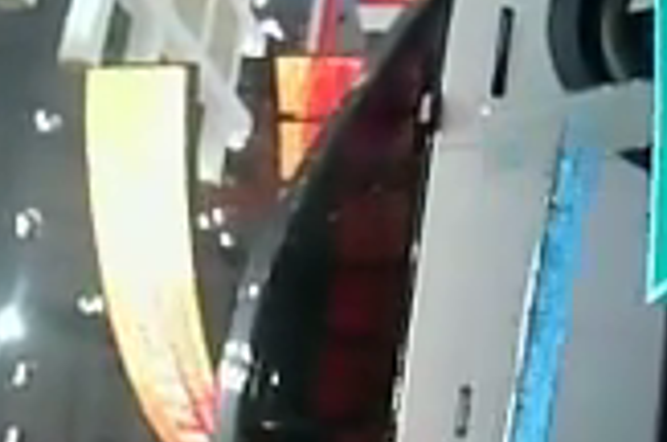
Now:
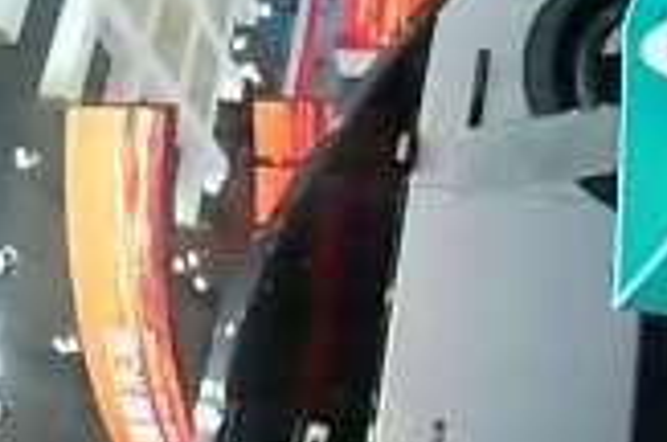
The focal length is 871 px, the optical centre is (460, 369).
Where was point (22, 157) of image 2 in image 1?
[43, 120]
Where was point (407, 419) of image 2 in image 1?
[432, 386]
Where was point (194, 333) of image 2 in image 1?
[219, 290]
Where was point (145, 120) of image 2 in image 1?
[166, 79]
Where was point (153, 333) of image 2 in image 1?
[178, 292]
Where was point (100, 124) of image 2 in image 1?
[120, 85]
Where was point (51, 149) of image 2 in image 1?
[71, 111]
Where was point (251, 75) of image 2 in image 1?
[273, 31]
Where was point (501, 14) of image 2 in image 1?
out of view
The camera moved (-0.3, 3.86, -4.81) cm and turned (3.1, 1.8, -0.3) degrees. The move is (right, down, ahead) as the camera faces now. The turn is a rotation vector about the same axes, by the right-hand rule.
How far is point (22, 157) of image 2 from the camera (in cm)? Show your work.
In image 1: (43, 120)
Lens distortion: too large to triangulate
Depth by eye ≈ 630.5 cm
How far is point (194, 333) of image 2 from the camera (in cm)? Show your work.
In image 1: (219, 290)
Lens distortion: too large to triangulate
Depth by eye ≈ 641.6 cm
